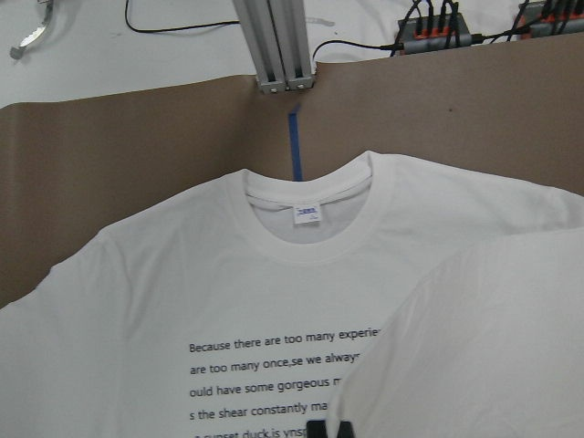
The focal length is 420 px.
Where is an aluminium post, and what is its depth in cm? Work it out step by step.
Pixel: (274, 45)
Endpoints: (248, 47), (308, 38)
Size in pixels = sqrt((308 - 248)^2 + (47 - 38)^2) = 61 px
Physical size ≈ 6.1 cm
Distance = focal length * physical size / size in pixels = 420 * 6.1 / 61 = 42.0 cm
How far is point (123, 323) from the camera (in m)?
0.474
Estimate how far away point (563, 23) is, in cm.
56.7
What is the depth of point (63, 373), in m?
0.468
